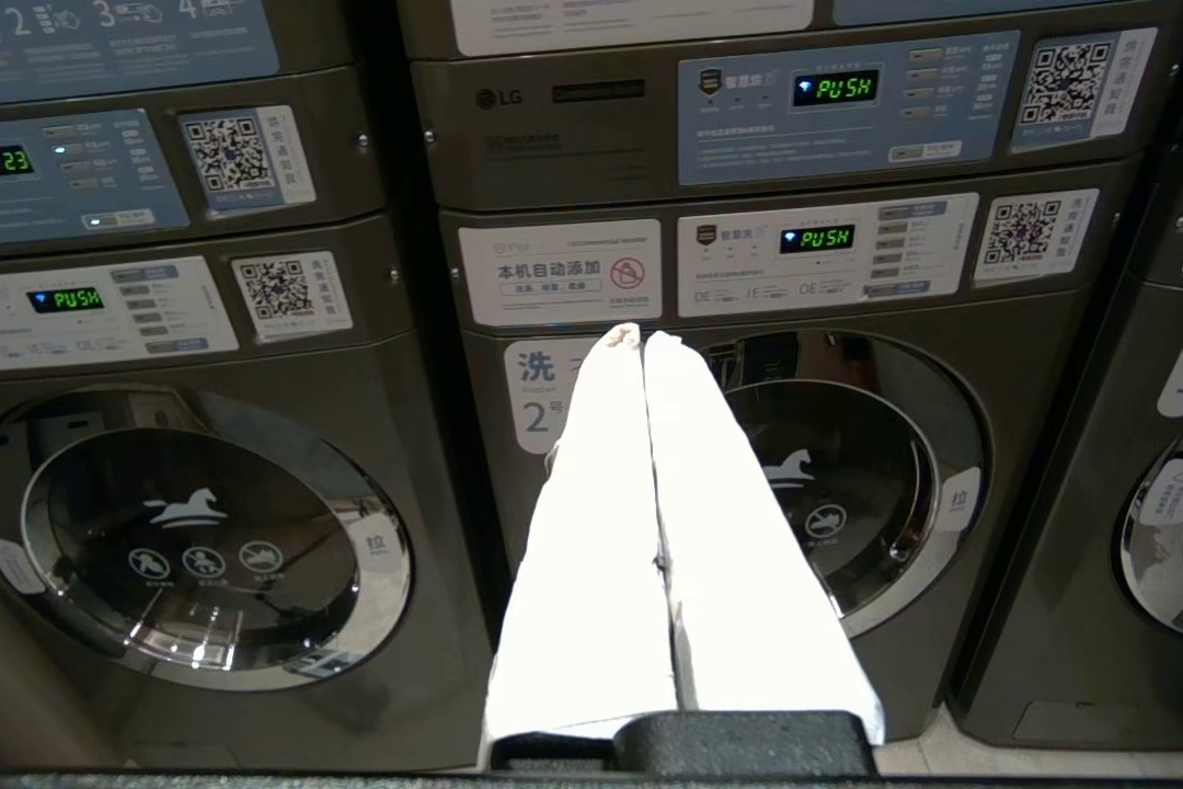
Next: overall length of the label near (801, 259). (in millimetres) 284
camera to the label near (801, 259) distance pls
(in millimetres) 697
